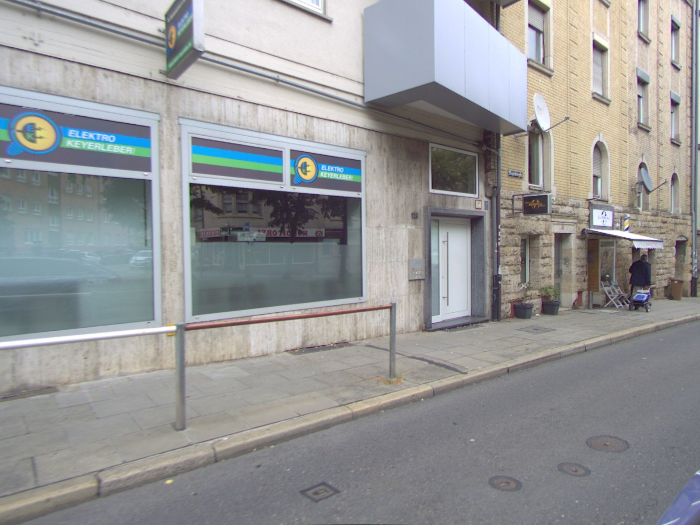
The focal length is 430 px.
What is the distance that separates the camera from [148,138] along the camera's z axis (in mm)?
5545

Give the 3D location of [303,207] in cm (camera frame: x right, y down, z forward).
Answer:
(-114, -131, 1072)

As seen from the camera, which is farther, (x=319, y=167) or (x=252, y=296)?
(x=319, y=167)

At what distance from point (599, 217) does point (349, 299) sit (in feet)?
34.0

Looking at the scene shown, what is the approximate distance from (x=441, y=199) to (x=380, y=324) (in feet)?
9.65

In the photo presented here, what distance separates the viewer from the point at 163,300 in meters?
5.67

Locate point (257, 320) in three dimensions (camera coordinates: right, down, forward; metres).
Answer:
(-1.37, 0.84, 6.51)

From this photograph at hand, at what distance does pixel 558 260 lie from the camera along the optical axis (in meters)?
13.4

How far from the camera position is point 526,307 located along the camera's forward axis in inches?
427

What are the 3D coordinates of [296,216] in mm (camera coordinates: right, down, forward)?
(-1325, -1108, 10958)

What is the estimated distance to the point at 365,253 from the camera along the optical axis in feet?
25.8

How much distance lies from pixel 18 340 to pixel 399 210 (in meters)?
6.05

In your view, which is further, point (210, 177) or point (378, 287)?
point (378, 287)

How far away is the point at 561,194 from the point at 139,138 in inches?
444

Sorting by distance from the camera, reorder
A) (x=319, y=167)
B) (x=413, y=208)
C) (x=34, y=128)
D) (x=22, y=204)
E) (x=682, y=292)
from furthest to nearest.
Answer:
(x=682, y=292) → (x=413, y=208) → (x=319, y=167) → (x=22, y=204) → (x=34, y=128)

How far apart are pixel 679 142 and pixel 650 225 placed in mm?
5356

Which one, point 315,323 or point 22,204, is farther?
point 315,323

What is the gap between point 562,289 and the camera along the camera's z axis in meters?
13.4

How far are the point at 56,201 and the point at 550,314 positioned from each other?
11.0 metres

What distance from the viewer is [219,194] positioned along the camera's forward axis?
38.7 feet

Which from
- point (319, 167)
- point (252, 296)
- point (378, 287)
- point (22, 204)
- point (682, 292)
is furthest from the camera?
point (682, 292)

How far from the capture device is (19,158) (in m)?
4.72

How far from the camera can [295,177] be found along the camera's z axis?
6.92 metres
